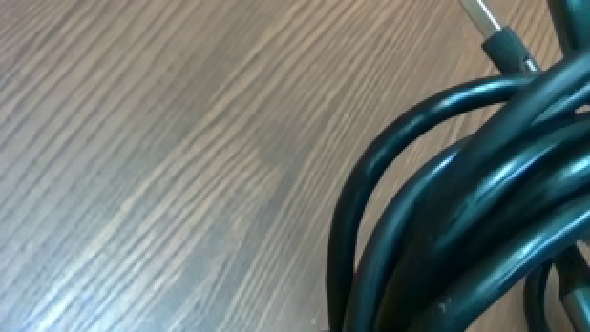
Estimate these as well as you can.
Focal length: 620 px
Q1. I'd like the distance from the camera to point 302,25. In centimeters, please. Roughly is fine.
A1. 50 centimeters.

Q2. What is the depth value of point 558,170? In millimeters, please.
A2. 86 millimeters.

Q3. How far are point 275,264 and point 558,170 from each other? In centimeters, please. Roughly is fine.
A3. 34 centimeters.

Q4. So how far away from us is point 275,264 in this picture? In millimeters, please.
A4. 413 millimeters.

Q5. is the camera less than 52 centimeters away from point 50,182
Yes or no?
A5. Yes.

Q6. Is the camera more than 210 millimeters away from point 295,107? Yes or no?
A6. Yes.

